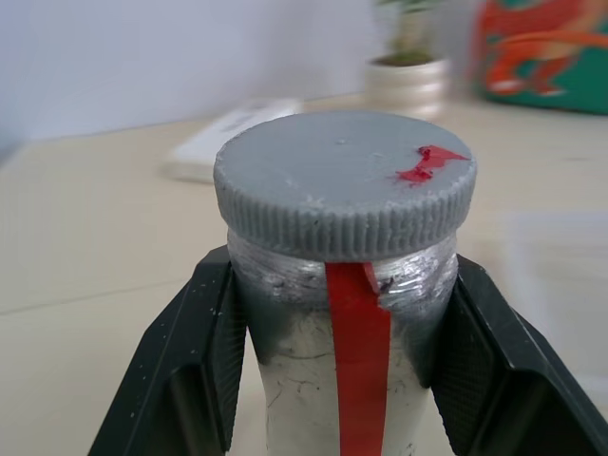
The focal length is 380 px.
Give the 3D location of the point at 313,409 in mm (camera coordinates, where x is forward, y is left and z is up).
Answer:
(75, -2, -36)

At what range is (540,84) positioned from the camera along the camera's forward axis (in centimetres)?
46.3

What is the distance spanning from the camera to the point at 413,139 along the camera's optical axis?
7.3 centimetres

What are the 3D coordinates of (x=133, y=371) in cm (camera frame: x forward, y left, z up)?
(6.0, 2.8, -2.3)

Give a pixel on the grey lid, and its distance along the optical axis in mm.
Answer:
[343,181], 61 mm

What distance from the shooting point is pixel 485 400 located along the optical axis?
0.061 m

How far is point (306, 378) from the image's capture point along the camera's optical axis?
0.071m

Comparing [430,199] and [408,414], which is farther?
[408,414]

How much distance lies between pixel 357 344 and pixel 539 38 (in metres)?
0.535

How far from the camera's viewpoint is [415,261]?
60 millimetres

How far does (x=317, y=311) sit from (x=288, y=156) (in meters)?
0.028

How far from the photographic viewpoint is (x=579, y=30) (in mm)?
422

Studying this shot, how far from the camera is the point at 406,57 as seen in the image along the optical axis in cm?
48.3

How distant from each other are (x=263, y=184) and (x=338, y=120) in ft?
0.107

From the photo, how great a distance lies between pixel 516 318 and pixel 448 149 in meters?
0.032

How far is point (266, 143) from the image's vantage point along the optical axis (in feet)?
0.243
